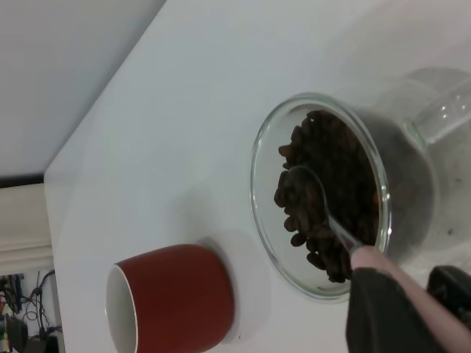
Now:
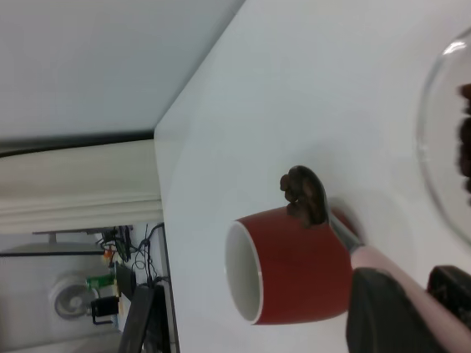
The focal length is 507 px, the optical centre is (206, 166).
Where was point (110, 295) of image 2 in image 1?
[0, 350]
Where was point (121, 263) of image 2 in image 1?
[11, 315]
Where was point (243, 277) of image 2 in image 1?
[123, 320]
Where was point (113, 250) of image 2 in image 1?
[2, 302]
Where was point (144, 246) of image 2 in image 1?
[35, 295]
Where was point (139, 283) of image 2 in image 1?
[30, 335]
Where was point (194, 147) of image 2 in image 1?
[84, 192]
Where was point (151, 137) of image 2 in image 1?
[41, 181]
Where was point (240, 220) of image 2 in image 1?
[119, 264]
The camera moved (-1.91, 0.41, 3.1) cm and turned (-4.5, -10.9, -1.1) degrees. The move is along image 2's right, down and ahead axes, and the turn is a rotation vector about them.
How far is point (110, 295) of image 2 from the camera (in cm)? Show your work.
Match in image 1: (0, 350)
Lens distortion: small
Corrected for the turn = (0, 350) rotated by (4.5, 10.9, 1.1) degrees = (106, 294)
Shift in x = 106 - 110 = -4 px, too small to triangulate
Depth ≈ 240.0 cm
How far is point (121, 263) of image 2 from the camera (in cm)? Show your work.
Match in image 1: (11, 315)
Lens distortion: small
Corrected for the turn = (11, 315) rotated by (4.5, 10.9, 1.1) degrees = (116, 263)
Shift in x = 116 - 121 = -5 px, too small to triangulate
Depth ≈ 200.6 cm
